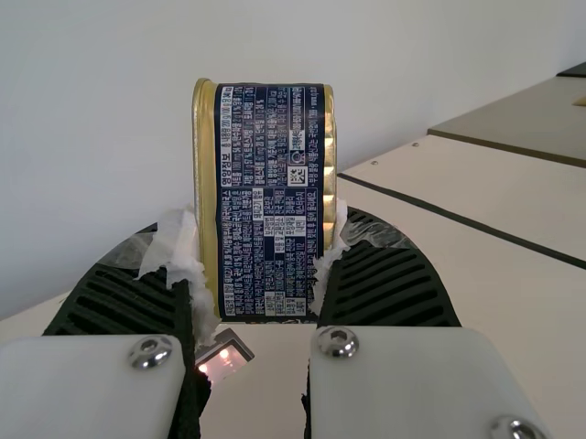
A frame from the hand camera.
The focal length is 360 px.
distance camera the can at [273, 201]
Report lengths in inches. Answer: About 4.5 inches
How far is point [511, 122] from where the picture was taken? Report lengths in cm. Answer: About 84.4 centimetres
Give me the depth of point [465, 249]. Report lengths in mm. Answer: About 474 millimetres
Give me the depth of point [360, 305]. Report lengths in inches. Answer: About 3.4 inches
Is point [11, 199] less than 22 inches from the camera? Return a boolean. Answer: True
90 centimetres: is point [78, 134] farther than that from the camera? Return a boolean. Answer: False
